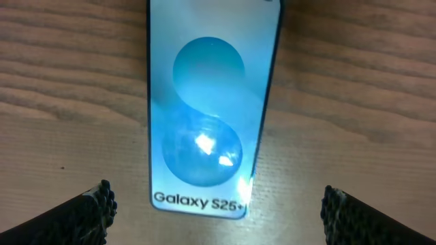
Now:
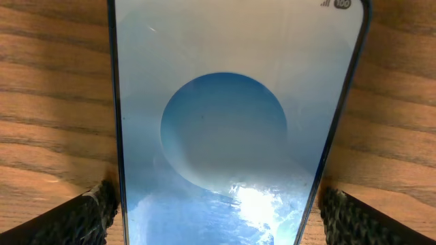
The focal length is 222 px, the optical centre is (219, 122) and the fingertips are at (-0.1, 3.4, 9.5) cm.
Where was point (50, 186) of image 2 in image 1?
[103, 114]
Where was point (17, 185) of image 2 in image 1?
[84, 114]
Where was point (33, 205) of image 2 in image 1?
[92, 128]
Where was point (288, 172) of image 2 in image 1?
[246, 99]
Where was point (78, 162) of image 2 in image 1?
[122, 98]
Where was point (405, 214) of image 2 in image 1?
[330, 136]
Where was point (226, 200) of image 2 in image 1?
[211, 120]
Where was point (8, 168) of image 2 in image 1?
[80, 102]
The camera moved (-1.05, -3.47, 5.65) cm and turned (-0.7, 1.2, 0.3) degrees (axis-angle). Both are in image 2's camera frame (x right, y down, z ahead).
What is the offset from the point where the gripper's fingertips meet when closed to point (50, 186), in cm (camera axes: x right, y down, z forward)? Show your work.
In image 1: (103, 114)
Lens distortion: small
Without the rotation = (103, 114) rotated by (0.7, -1.2, -0.3) degrees = (97, 112)
Parallax in y = 112 - 186 = -74 px
Pixels from centre = 112 - 122 = -10 px
Depth = (focal length · move down - pixels from centre · move ahead) / parallax = (222 · (-3.47) - (-10) · 5.65) / (-74) = (-770.34 - (-56.5)) / (-74) = -713.84 / (-74) = 9.6 cm
Right of the camera ≈ -7.5 cm
Down from the camera ≈ 2.8 cm
From the fingertips = (right, down, depth) - fingertips = (-7.5, 2.8, 9.6) - (-0.1, 3.4, 9.5) = (-7.4, -0.6, 0.1) cm
Would closing now pinch that exact spot? no
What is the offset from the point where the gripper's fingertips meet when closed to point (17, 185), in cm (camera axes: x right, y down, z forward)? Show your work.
In image 1: (84, 114)
Lens distortion: small
Without the rotation = (84, 114) rotated by (0.7, -1.2, -0.3) degrees = (77, 112)
Parallax in y = 112 - 185 = -73 px
Pixels from centre = 112 - 122 = -10 px
Depth = (focal length · move down - pixels from centre · move ahead) / parallax = (222 · (-3.47) - (-10) · 5.65) / (-73) = (-770.34 - (-56.5)) / (-73) = -713.84 / (-73) = 9.8 cm
Right of the camera ≈ -9.1 cm
Down from the camera ≈ 2.8 cm
From the fingertips = (right, down, depth) - fingertips = (-9.1, 2.8, 9.8) - (-0.1, 3.4, 9.5) = (-9.0, -0.6, 0.3) cm
Would closing now pinch that exact spot? no
